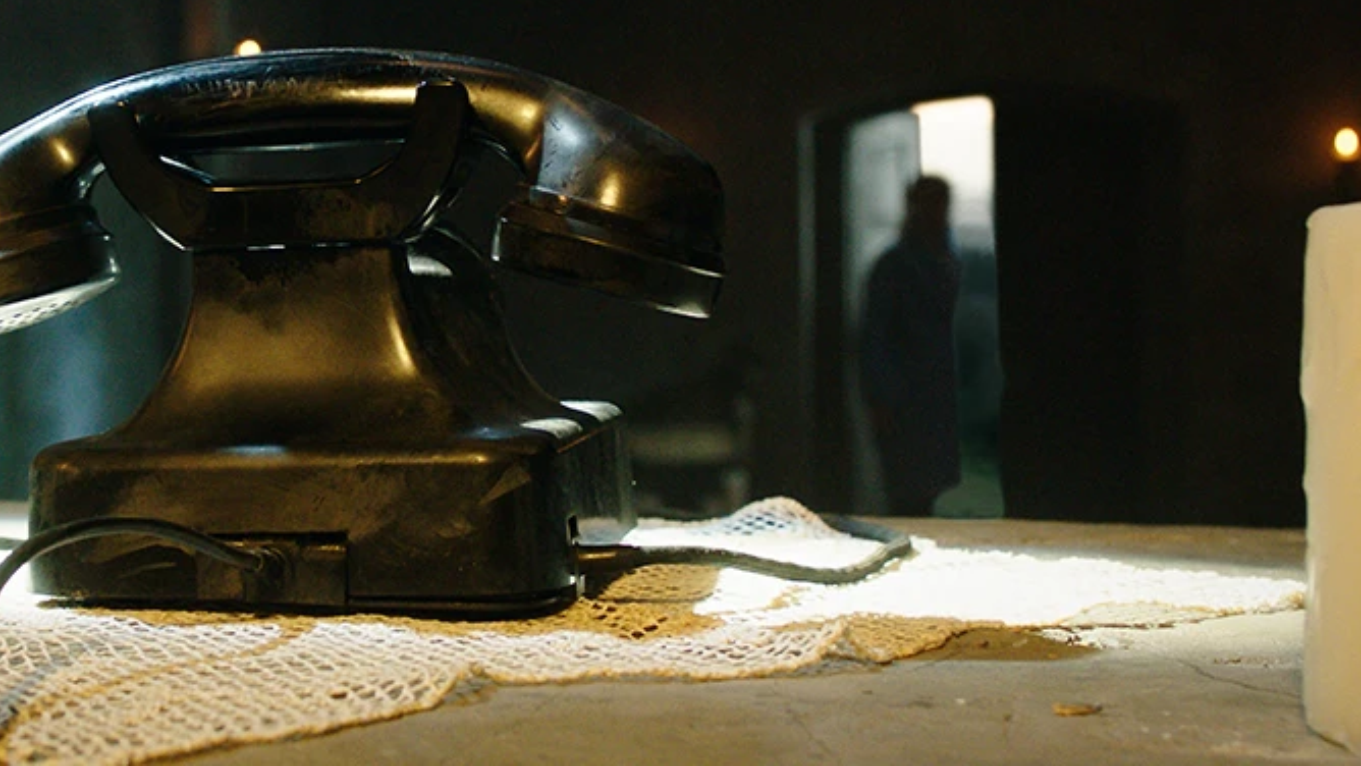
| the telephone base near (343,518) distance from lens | 641 mm |
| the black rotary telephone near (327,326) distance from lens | 695 mm |
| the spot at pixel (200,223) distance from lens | 704 mm |
